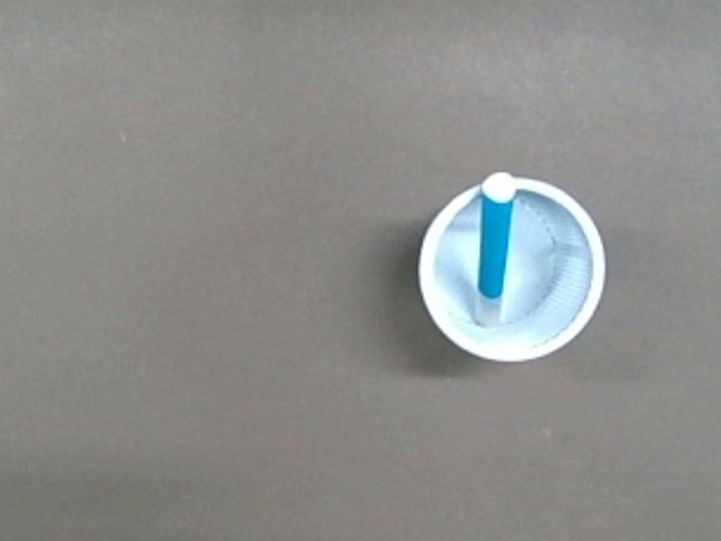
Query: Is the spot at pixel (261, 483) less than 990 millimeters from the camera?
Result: Yes
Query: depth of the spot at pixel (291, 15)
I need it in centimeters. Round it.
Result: ~54 centimeters
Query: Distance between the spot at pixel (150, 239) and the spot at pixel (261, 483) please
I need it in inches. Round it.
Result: ~6 inches
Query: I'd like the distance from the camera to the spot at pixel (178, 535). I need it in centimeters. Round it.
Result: ~56 centimeters
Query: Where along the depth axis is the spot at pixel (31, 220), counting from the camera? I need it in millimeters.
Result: ~548 millimeters
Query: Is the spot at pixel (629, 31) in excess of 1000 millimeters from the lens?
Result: No
